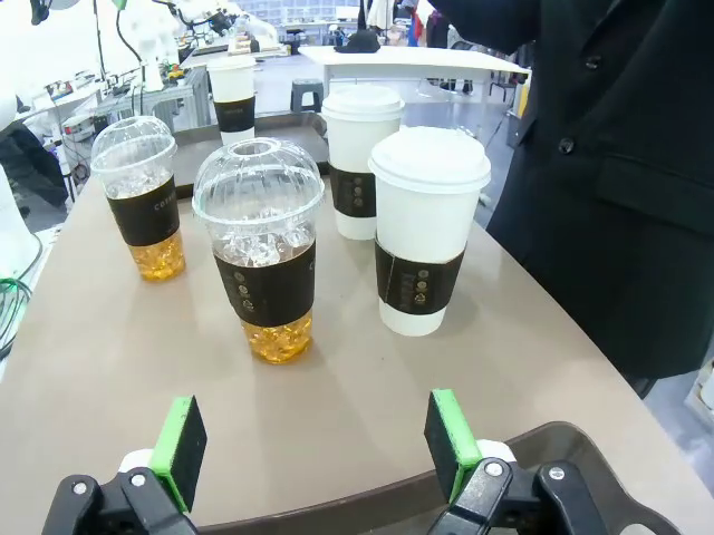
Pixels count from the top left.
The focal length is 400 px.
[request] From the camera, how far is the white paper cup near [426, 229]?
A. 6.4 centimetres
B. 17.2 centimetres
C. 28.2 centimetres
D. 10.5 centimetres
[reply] C.
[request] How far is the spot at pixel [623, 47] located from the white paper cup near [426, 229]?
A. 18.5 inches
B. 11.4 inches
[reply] B.
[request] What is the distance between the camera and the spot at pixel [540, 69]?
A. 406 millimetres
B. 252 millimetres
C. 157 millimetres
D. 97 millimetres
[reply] A.
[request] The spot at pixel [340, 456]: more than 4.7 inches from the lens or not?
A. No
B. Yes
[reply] B.
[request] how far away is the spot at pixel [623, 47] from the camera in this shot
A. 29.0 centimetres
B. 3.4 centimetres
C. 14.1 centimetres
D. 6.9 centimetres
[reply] A.
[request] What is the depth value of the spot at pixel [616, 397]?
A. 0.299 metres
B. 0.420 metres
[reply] A.
